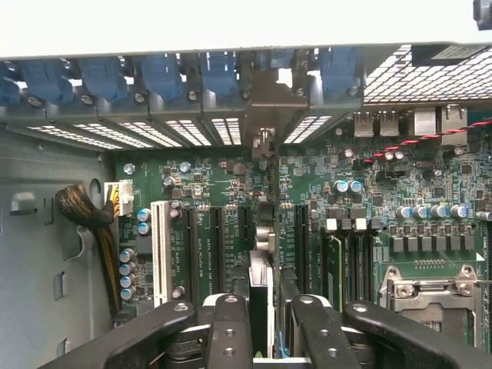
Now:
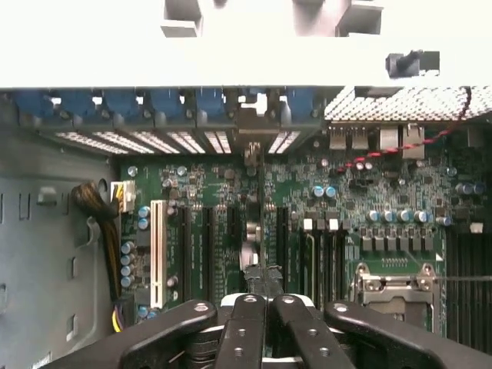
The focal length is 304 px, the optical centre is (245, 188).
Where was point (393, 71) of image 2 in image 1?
[486, 20]
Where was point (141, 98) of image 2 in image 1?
[130, 78]
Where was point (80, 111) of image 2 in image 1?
[53, 96]
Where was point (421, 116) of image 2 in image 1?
[467, 94]
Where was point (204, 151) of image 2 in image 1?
[209, 144]
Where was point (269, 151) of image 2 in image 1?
[285, 141]
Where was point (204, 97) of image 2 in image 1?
[212, 72]
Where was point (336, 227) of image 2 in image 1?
[364, 227]
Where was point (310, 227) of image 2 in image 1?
[334, 228]
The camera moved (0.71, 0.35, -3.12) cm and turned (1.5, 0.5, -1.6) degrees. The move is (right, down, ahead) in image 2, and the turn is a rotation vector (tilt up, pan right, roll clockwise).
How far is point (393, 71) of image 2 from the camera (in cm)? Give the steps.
In image 1: (486, 20)
Lens distortion: small
With the camera's turn undone = (486, 20) rotated by (-1.5, -0.5, 1.6) degrees = (483, 38)
Parallax in x = 483 - 393 = 90 px
Pixels from centre = 483 - 245 = 238 px
Depth = (focal length · move right - pixels from centre · move ahead) / parallax = (304 · 0.71 - 238 · (-3.12)) / 90 = (215.84 - (-742.56)) / 90 = 958.4 / 90 = 10.6 cm
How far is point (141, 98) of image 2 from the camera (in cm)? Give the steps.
In image 1: (130, 78)
Lens distortion: small
With the camera's turn undone = (130, 78) rotated by (-1.5, -0.5, 1.6) degrees = (131, 83)
Parallax in y = 83 - 98 = -15 px
Pixels from centre = 83 - 188 = -105 px
Depth = (focal length · move down - pixels from centre · move ahead) / parallax = (304 · 0.35 - (-105) · (-3.12)) / (-15) = (106.4 - 327.6) / (-15) = -221.2 / (-15) = 14.7 cm
